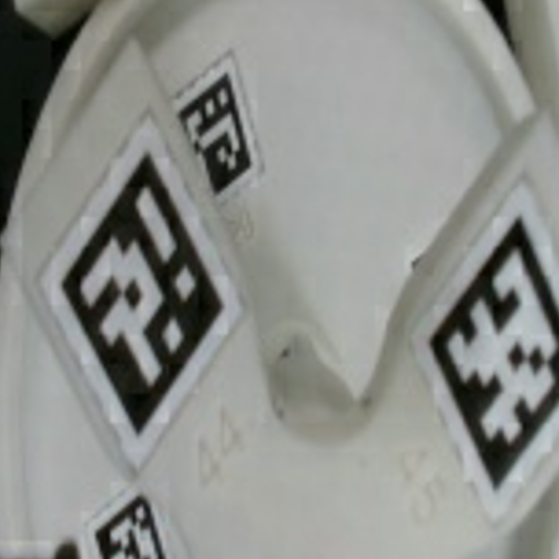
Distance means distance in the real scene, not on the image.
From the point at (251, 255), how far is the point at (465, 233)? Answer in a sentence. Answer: It's about 10.8 cm.
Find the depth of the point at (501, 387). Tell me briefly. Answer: 10.6 cm, roughly.
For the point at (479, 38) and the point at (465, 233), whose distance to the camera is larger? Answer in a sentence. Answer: The point at (479, 38), it's more distant.
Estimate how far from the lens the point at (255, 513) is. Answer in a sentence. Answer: Its depth is about 9.9 cm.
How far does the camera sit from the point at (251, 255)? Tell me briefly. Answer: Somewhere near 20.4 cm.
